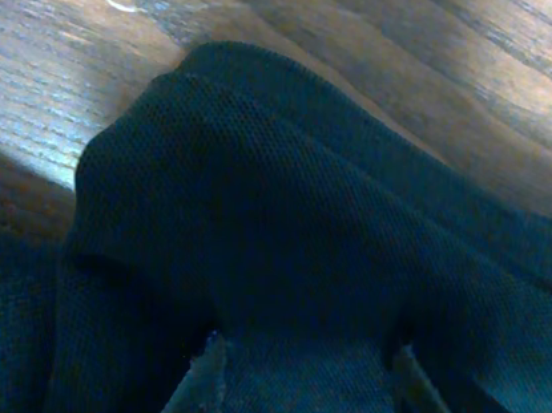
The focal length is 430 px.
I want to know how far the spot at (407, 105) is from the camera. -> around 11.3cm
Checking: how far is the spot at (81, 300) from the spot at (226, 109)? -> around 5.5cm
Quick one: depth of the spot at (226, 109)? -> around 9.4cm
Can you estimate how far the spot at (435, 333) is from the spot at (27, 121)? -> around 11.2cm
In this picture, how far from the camera is the spot at (140, 242)? -> around 10.3cm
Length of the straight line joining the spot at (407, 105) and the spot at (390, 97)? -> around 0.5cm
How far is the spot at (390, 97) from where the picture was taken? -> around 11.2cm
Range to the spot at (81, 300)? -> around 10.3cm
